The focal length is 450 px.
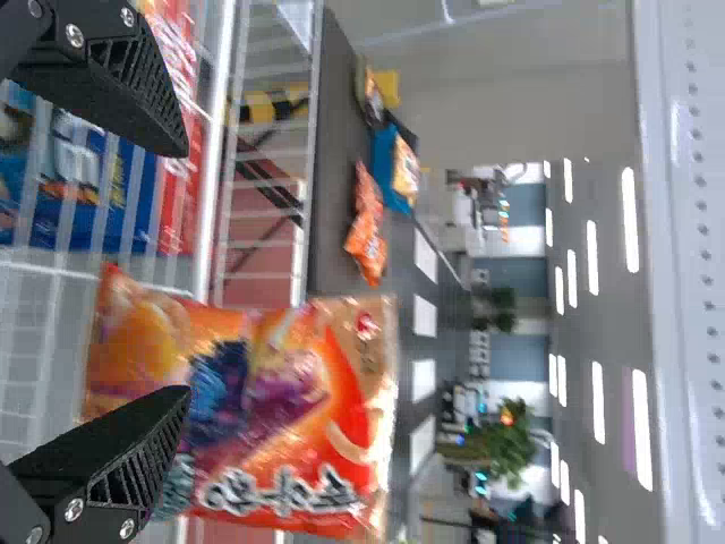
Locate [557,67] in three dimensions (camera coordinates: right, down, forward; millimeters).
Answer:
(638, -679, 1484)

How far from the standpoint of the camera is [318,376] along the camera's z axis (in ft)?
0.923

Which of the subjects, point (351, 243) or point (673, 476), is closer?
point (673, 476)

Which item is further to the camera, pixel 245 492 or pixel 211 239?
pixel 211 239

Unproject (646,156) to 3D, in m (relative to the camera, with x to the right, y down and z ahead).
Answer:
(0.186, -0.075, 0.296)

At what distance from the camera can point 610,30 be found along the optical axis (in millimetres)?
1445

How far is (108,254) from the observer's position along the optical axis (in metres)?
0.356

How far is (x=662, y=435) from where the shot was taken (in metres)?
0.268

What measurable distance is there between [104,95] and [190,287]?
11.34 inches

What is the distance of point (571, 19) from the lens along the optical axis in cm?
145.9

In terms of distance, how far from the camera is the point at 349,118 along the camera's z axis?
1339mm

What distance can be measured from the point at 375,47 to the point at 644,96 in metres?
1.492

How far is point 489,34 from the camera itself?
1515mm

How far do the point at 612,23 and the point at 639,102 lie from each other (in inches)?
57.73

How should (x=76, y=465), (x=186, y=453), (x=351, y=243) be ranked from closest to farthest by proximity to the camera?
(x=76, y=465) → (x=186, y=453) → (x=351, y=243)

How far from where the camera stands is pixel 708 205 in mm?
282

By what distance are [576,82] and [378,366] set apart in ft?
5.323

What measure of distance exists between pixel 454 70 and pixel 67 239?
1.528 meters

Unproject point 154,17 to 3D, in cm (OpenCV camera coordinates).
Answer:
(-17.1, -20.3, 35.6)

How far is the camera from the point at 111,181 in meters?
0.348

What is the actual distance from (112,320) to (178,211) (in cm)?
13.4

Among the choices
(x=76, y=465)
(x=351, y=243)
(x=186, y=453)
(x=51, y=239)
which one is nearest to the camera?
(x=76, y=465)

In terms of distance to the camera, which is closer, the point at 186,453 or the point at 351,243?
the point at 186,453
